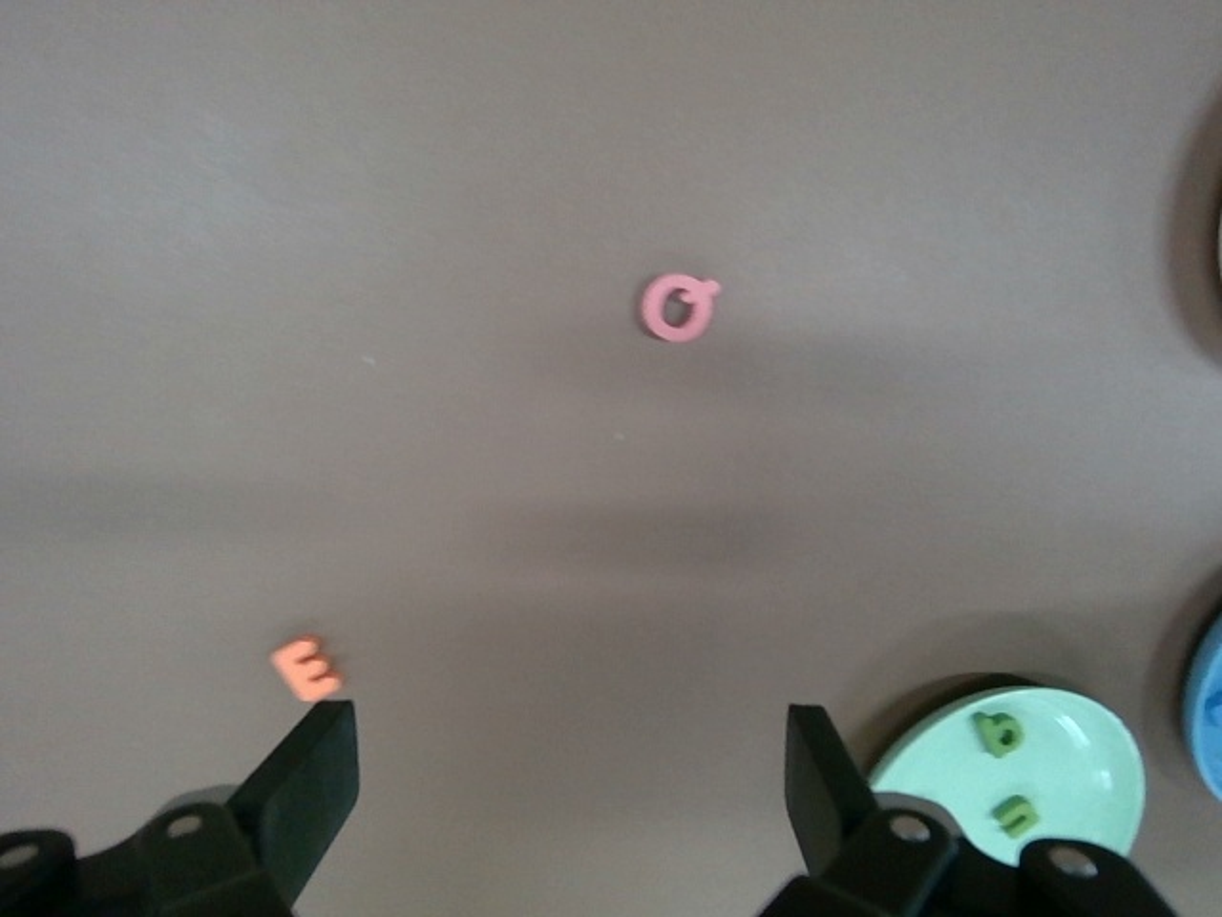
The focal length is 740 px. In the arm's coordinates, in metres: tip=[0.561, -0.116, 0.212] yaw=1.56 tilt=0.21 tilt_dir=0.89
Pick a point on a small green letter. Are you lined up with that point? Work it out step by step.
Small green letter: pixel (999, 730)
Going straight down, the gripper lands at: (523, 496)
Error right in the picture ≈ 0.284 m
Error up in the picture ≈ -0.166 m
Picture right, in the arm's axes = (cos(yaw), sin(yaw)) = (cos(1.56), sin(1.56)) = (0.011, 1.000)
Picture up, in the arm's axes = (-sin(yaw), cos(yaw)) = (-1.000, 0.011)
Move = error right × picture right + error up × picture up = 0.284 × (0.011, 1.000) + (-0.166) × (-1.000, 0.011) = (0.169, 0.282) m
Target = tip + move = (0.561, -0.116) + (0.169, 0.282) = (0.730, 0.166) m
Length of the move = √(0.169² + 0.282²) = 0.329 m
Lined up (within 0.02 m)? 0.329 ≥ 0.02, so no
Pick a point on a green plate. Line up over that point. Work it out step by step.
Green plate: pixel (1028, 765)
Going straight down, the gripper lands at: (523, 496)
Error right in the picture ≈ 0.314 m
Error up in the picture ≈ -0.199 m
Picture right, in the arm's axes = (cos(yaw), sin(yaw)) = (cos(1.56), sin(1.56)) = (0.011, 1.000)
Picture up, in the arm's axes = (-sin(yaw), cos(yaw)) = (-1.000, 0.011)
Move = error right × picture right + error up × picture up = 0.314 × (0.011, 1.000) + (-0.199) × (-1.000, 0.011) = (0.202, 0.312) m
Target = tip + move = (0.561, -0.116) + (0.202, 0.312) = (0.763, 0.196) m
Length of the move = √(0.202² + 0.312²) = 0.372 m
Lined up to begin with (within 0.02 m)? 0.372 ≥ 0.02, so no
